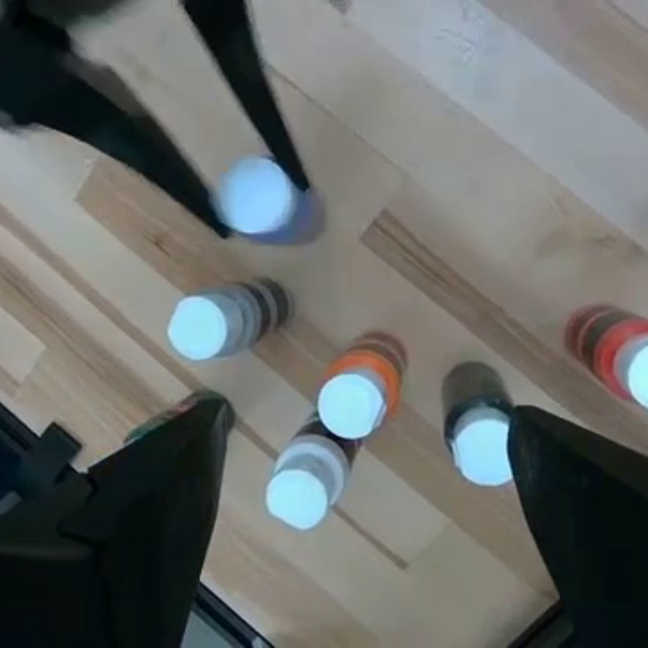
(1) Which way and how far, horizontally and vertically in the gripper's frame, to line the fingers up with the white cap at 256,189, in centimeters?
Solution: Left 3.1 cm, then up 2.9 cm.
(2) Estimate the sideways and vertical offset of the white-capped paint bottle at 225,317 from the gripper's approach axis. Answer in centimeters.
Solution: Left 4.8 cm, then down 2.5 cm.
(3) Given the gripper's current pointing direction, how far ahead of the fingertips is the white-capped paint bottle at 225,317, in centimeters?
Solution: 13.0 cm.
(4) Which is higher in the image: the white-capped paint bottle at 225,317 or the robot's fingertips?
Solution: The white-capped paint bottle at 225,317.
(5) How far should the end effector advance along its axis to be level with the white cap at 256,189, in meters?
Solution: 0.109 m.
